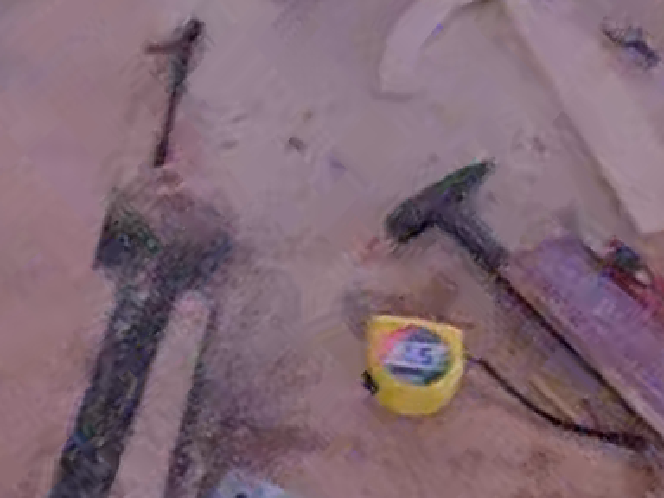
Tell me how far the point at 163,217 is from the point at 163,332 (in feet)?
0.317

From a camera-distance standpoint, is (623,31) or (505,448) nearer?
(505,448)

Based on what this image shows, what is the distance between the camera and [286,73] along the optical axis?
831 millimetres

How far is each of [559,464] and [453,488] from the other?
0.239 ft

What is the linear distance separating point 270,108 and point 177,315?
20.7cm

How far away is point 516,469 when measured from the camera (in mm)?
640

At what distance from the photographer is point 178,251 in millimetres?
723

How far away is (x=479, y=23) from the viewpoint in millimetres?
866

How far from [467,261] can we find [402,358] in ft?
0.357

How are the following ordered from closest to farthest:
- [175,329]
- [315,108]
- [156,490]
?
[156,490] → [175,329] → [315,108]

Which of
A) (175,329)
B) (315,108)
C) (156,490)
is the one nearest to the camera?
(156,490)

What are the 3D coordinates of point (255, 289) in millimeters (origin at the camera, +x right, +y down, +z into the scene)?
(-56, 30, 709)

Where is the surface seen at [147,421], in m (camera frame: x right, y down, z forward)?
(-0.124, 0.116, 0.649)

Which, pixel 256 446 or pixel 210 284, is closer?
pixel 256 446

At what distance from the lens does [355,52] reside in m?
0.852

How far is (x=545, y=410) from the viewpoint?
26.10 inches

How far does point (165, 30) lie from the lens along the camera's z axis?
2.738ft

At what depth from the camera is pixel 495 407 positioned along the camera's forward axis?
660 mm

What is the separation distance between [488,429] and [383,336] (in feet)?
0.312

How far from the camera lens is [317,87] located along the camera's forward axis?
82.7 centimetres

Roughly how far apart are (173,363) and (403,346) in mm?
161

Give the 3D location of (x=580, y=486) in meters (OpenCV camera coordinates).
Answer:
(0.163, 0.156, 0.632)
